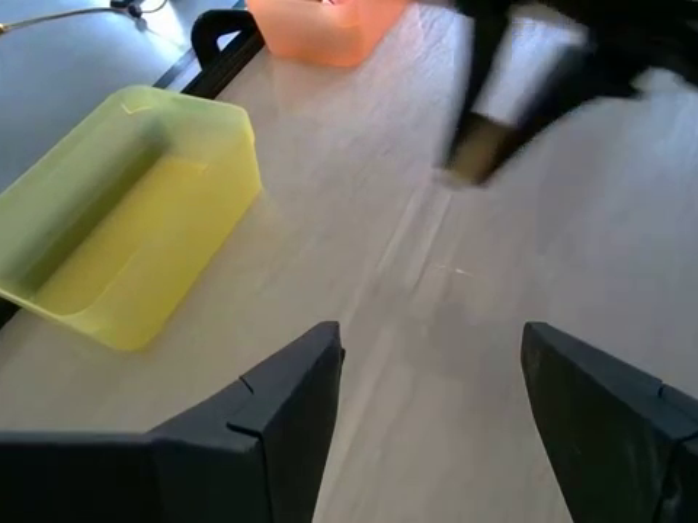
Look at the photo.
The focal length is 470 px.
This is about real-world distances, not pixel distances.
Measured point to point, the point at <42, 83> and the point at <669, 218> are 100.8 inches apart.
Along the camera's viewing axis, the point at <218, 294> is 13.2 inches out.
Going straight from the point at <5, 102> to the point at <48, 144> covers 17.3 inches.
